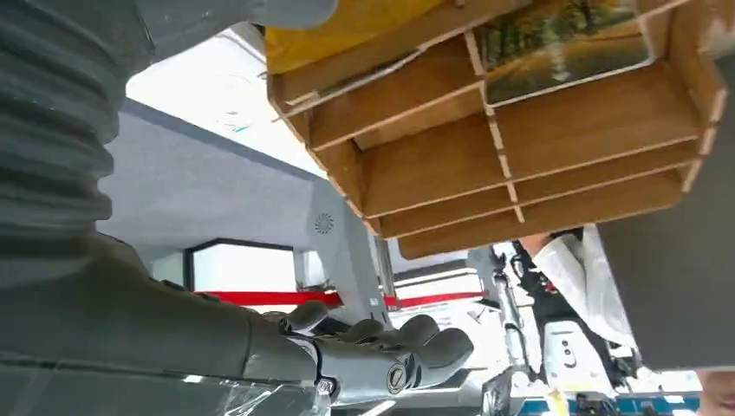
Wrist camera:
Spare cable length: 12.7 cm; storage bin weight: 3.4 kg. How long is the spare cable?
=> 12.7 cm
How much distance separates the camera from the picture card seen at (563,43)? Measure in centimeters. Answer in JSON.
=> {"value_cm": 14.6}
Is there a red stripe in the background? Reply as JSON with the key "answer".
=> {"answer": "yes"}
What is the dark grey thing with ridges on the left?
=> It looks like part of a robot's arm or hand, with a ribbed grey covering.
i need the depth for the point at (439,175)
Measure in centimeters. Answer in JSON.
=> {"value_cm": 25.5}
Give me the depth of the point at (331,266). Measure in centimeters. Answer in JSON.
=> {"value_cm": 153.4}
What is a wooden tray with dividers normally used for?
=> It is used for keeping small items sorted in separate compartments.
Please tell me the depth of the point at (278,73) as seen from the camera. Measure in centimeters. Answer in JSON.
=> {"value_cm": 20.3}
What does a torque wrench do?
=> It tightens a bolt or nut to a chosen torque.
